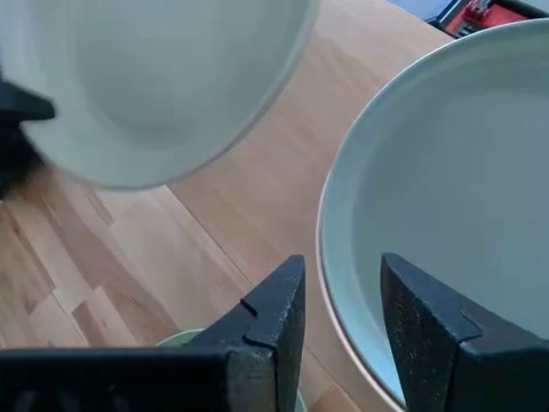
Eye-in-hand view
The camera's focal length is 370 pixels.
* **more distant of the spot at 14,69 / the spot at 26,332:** spot at 26,332
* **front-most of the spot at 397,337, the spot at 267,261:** spot at 397,337
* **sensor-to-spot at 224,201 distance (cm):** 41.3
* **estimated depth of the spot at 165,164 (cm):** 18.6
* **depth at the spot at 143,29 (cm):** 20.8
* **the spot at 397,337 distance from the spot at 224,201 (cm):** 33.9
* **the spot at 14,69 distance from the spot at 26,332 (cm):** 34.2
